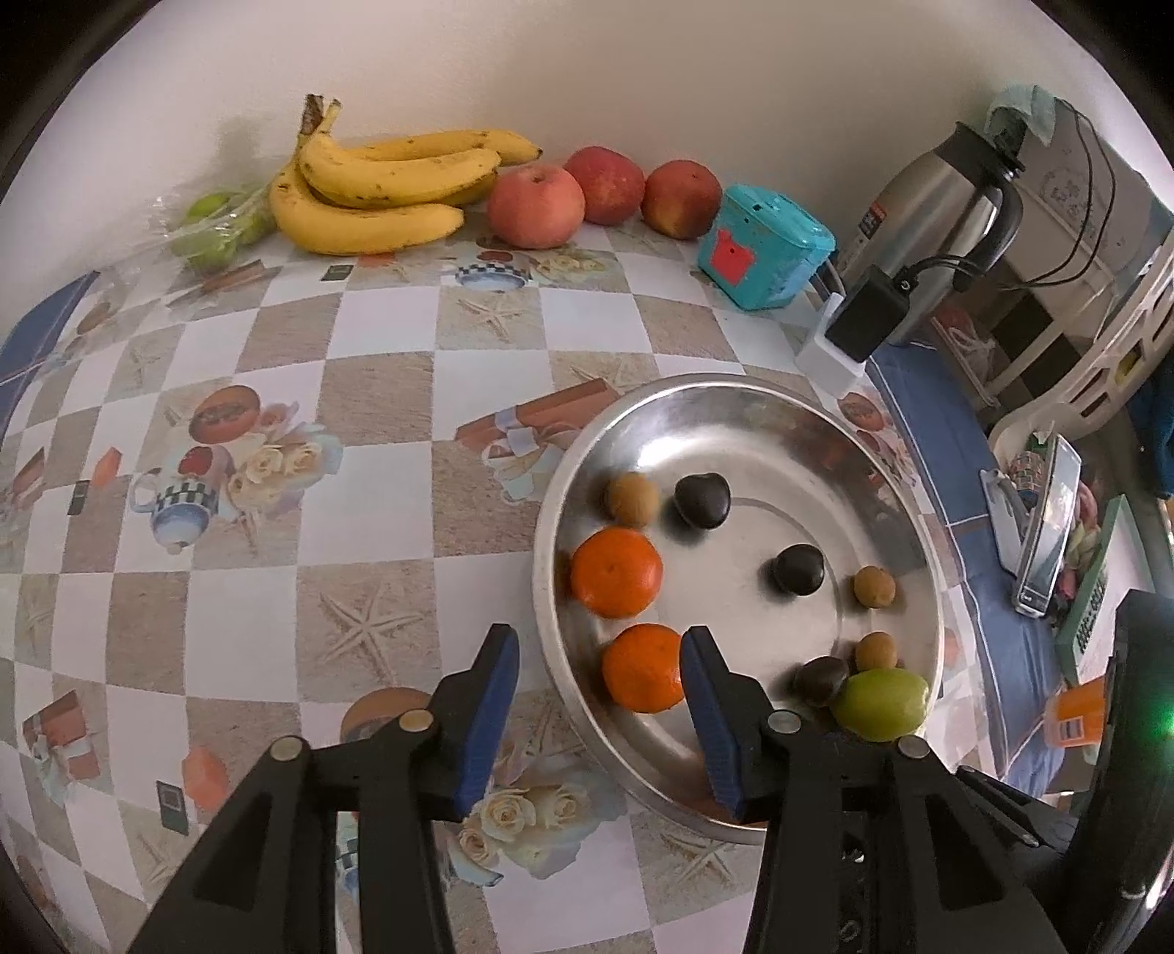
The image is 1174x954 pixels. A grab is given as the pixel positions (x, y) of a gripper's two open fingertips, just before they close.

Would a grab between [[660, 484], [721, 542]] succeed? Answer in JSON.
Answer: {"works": true}

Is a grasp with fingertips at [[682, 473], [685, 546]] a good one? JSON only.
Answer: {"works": true}

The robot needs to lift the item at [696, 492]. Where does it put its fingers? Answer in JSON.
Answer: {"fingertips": [[657, 475], [729, 545]]}

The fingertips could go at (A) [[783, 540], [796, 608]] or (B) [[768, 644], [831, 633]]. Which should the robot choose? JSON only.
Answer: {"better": "A", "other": "misses"}

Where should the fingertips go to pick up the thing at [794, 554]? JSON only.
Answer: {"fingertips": [[771, 536], [811, 616]]}

